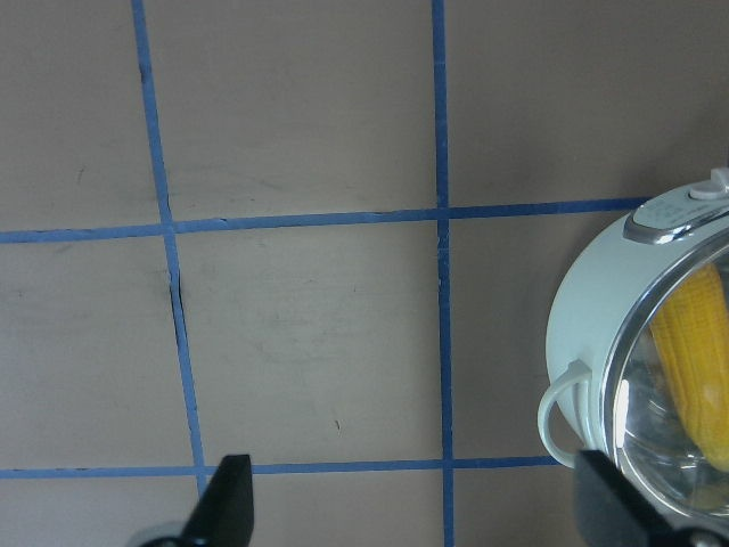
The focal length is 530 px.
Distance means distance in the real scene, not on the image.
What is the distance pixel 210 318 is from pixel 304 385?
0.105 metres

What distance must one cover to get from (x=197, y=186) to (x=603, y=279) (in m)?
0.329

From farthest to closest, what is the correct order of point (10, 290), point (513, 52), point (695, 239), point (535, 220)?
point (10, 290), point (535, 220), point (513, 52), point (695, 239)

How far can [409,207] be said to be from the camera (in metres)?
0.446

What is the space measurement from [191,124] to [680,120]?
0.398m

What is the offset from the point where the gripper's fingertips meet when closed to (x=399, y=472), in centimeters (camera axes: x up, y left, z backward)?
(-13.2, -1.7, -34.2)

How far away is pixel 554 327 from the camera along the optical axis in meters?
0.424

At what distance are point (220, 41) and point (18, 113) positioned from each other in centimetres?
18.3

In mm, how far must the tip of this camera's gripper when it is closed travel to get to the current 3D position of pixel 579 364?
237

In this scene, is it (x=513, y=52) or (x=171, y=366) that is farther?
(x=171, y=366)

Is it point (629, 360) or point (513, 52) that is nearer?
point (629, 360)

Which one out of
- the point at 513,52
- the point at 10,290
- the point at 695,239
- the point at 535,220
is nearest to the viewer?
the point at 695,239

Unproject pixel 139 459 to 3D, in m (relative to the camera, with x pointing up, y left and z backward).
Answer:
(-0.182, 0.223, -0.510)

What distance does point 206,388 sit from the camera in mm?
490

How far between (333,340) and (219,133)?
202mm

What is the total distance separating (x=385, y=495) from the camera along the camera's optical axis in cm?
50.9

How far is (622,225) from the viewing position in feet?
1.299

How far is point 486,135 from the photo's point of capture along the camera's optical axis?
43.0cm

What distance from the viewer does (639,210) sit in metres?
0.379

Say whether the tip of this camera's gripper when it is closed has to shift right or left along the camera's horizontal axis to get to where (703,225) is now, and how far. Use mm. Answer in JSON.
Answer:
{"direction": "right", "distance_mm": 197}

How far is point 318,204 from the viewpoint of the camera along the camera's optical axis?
1.469 feet

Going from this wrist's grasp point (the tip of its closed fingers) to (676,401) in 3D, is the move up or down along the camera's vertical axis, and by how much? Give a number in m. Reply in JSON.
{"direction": "down", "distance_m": 0.039}

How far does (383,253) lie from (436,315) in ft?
0.239

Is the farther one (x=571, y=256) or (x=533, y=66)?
(x=571, y=256)

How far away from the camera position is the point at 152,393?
494 millimetres

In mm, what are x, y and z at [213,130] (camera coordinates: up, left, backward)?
(118, 129, -437)

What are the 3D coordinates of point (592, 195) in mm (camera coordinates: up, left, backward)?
(64, -186, -438)
